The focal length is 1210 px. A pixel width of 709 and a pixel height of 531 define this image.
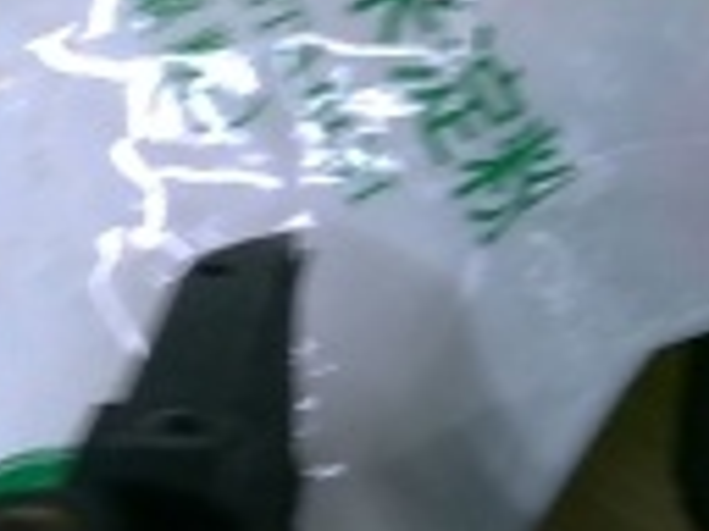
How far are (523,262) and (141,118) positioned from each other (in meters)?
0.036

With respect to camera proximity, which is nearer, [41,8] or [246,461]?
[246,461]

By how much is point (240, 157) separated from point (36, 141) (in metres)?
0.021

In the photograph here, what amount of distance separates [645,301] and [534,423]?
0.012 m

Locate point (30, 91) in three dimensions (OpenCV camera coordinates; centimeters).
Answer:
(-2.9, -1.6, 11.0)

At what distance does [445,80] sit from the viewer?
9.5 centimetres

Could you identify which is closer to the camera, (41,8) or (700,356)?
(700,356)

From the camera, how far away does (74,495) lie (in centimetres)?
7.0

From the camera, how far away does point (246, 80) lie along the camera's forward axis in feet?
0.333

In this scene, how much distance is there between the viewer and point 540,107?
9.2 cm

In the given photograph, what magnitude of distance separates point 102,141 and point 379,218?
1.07 inches

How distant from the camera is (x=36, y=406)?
9.8 cm

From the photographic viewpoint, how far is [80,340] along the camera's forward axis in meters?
0.099

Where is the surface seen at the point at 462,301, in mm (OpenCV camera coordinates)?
(8, 3, 93)

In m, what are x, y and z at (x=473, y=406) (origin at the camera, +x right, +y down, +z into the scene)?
(0.009, 0.011, 0.091)

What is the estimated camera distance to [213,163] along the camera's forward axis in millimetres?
101

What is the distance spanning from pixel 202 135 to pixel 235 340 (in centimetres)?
2.5

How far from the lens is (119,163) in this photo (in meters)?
0.104

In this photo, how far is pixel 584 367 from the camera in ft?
0.290
